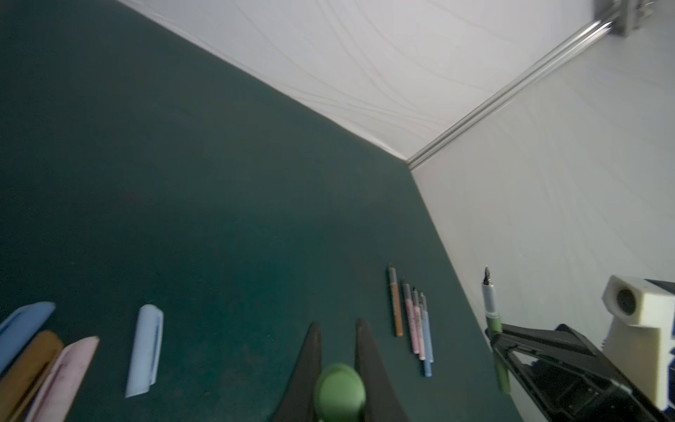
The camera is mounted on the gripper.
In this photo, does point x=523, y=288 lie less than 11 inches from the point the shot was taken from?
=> nope
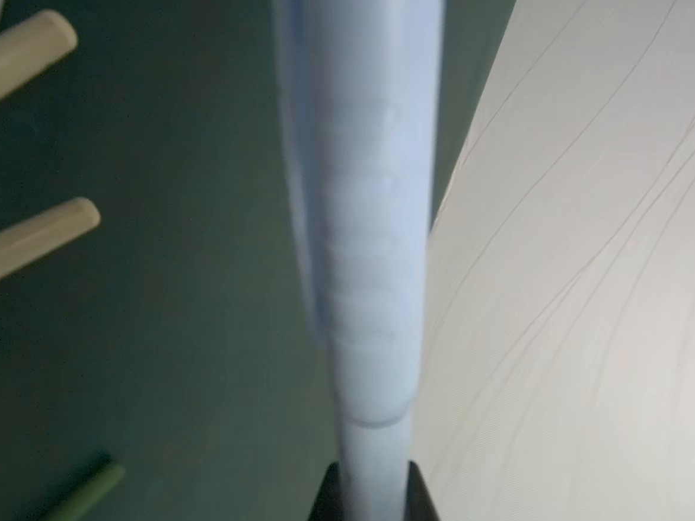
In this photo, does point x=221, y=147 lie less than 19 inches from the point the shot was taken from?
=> yep
